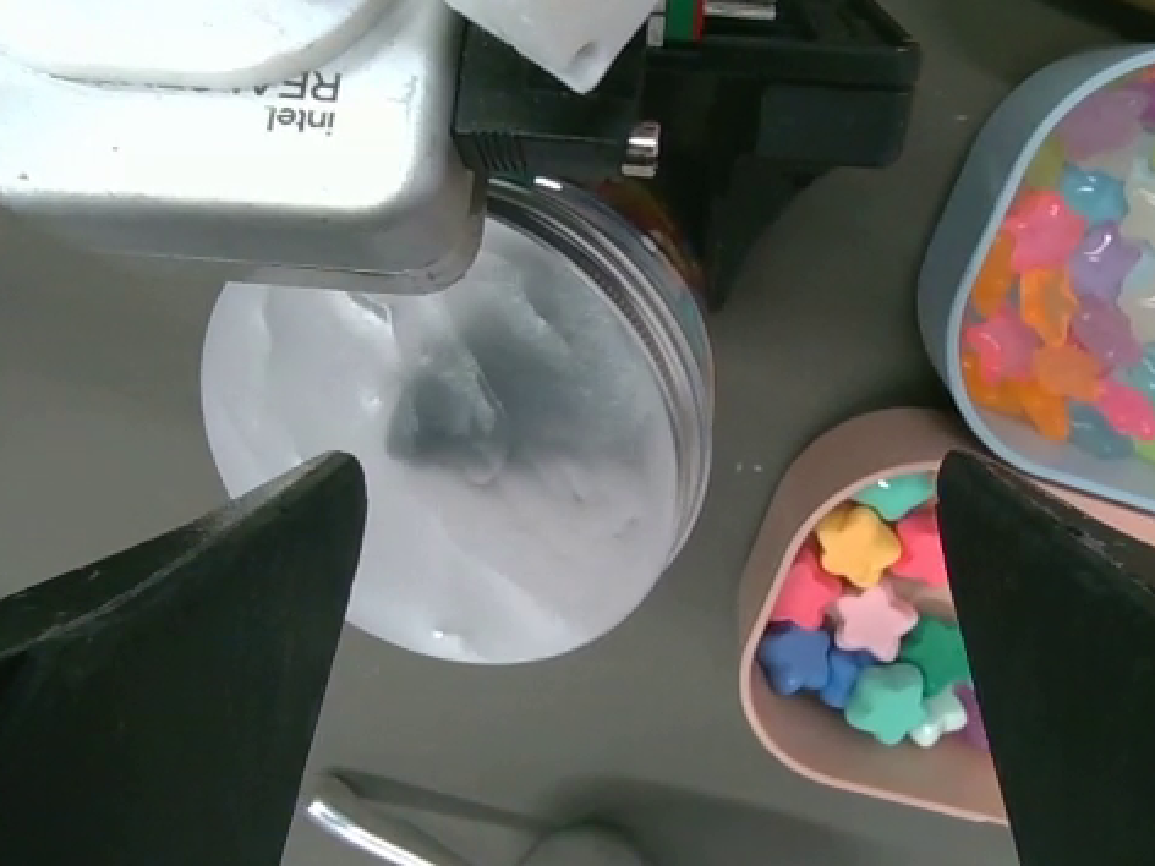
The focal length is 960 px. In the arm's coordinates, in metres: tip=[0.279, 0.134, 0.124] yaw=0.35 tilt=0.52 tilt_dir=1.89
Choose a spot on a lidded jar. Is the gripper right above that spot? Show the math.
Lidded jar: at (478, 466)
Spot straight below the gripper: (648, 480)
Gap right in the picture ≈ -0.027 m
Gap up in the picture ≈ 0.002 m
Picture right, in the arm's axes = (cos(yaw), sin(yaw)) = (cos(0.35), sin(0.35)) = (0.939, 0.343)
Picture up, in the arm's axes = (-sin(yaw), cos(yaw)) = (-0.343, 0.939)
Move = gap right * picture right + gap up * picture up = -0.027 * (0.939, 0.343) + 0.002 * (-0.343, 0.939) = (-0.026, -0.007) m
Goal = tip + move = (0.279, 0.134) + (-0.026, -0.007) = (0.253, 0.127) m
Length of the move = sqrt((-0.026)^2 + (-0.007)^2) = 0.027 m
Lined up (within 0.02 m)? 0.027 >= 0.02, so no
